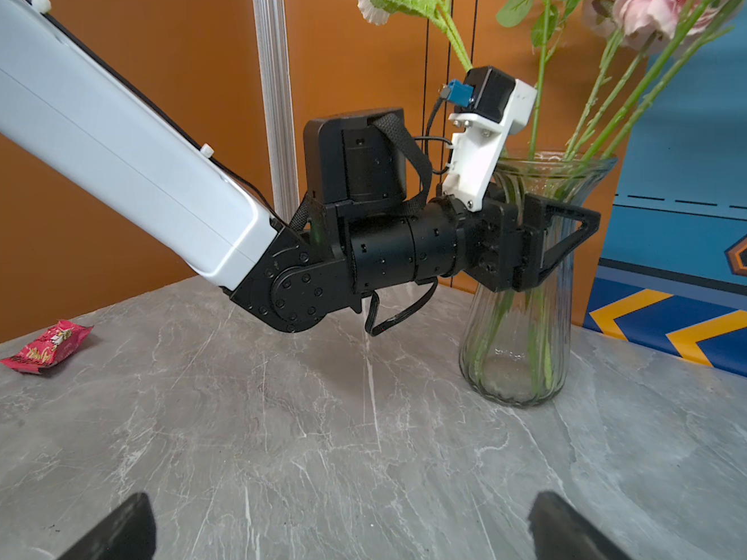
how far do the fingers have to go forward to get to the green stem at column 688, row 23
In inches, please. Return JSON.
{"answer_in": 9.1}
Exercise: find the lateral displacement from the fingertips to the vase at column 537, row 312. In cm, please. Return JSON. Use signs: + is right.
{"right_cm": 17.6}
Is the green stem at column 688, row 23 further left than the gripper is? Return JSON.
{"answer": false}
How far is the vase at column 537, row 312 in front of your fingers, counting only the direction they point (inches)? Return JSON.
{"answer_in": 9.0}
